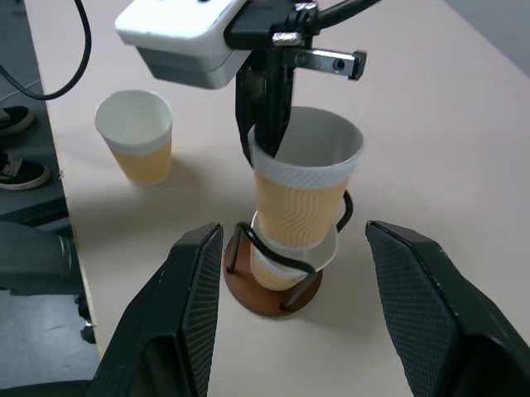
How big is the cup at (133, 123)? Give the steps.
Real size ≈ 10.0 cm
Edges: (133, 90), (133, 180)
Size in the image = 180 - 90 = 90 px
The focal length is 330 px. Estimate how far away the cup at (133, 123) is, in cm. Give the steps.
Depth = focal length · real size / size in the image = 330 · 10.0 / 90 = 36.7 cm
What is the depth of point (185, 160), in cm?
40.6
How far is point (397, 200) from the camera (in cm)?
40.9
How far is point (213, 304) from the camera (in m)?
0.081
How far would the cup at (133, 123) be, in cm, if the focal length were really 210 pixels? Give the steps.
Depth = focal length · real size / size in the image = 210 · 10.0 / 90 = 23.3 cm
